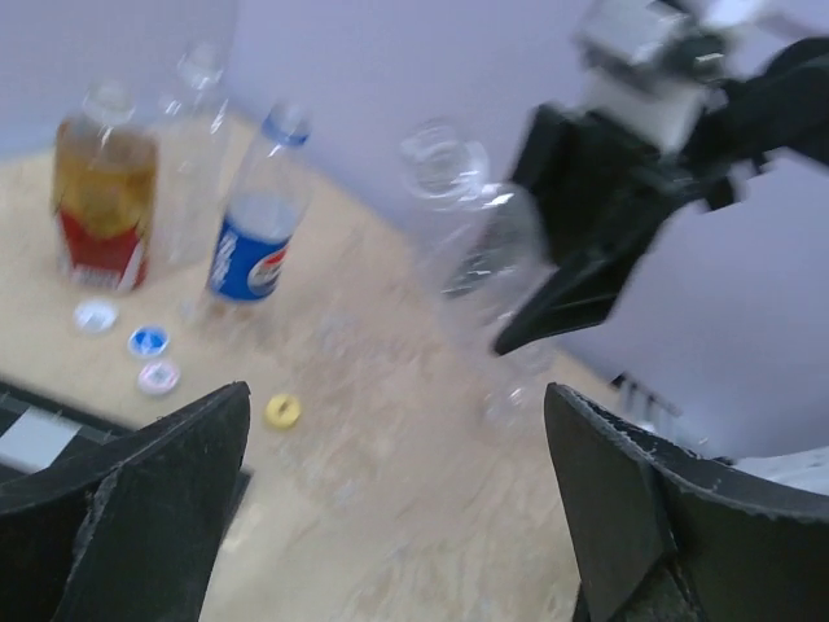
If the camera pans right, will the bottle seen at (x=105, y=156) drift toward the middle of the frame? No.
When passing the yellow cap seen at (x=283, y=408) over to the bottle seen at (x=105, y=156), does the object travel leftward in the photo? Yes.
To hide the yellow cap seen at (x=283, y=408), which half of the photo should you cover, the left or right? Left.
